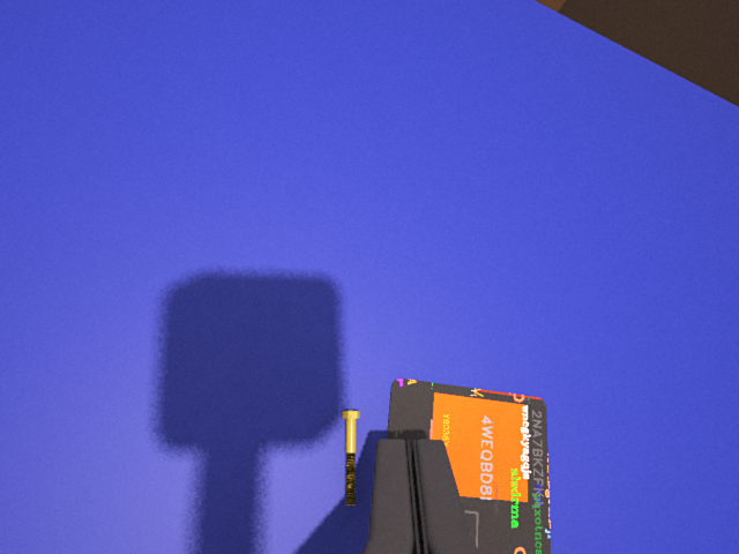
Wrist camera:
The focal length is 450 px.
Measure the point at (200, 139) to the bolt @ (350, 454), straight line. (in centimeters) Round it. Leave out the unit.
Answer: 11
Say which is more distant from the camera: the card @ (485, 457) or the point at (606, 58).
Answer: point at (606, 58)
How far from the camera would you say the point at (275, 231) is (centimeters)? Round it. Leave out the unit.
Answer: 15
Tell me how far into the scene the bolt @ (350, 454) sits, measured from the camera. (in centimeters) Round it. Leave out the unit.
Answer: 13
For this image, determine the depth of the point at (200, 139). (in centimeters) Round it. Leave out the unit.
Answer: 15
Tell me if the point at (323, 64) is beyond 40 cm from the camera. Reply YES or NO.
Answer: NO
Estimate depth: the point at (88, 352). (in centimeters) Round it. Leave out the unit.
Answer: 13
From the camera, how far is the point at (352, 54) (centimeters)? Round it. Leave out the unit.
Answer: 18
